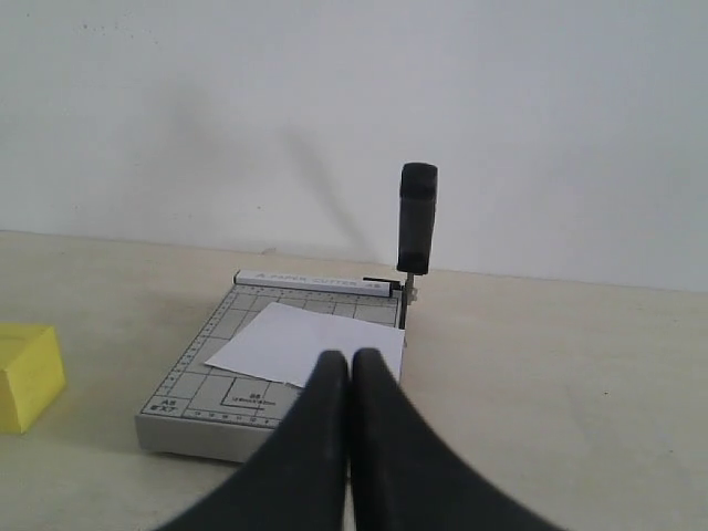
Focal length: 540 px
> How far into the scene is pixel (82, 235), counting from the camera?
The depth is 780 mm.
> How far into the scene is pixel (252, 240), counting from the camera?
The depth is 738 mm.
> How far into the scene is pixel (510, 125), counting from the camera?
The depth is 621 mm.
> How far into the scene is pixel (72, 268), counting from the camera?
The depth is 690 mm.
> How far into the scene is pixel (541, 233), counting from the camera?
The depth is 665 mm.
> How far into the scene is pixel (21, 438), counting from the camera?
The depth is 419 mm.
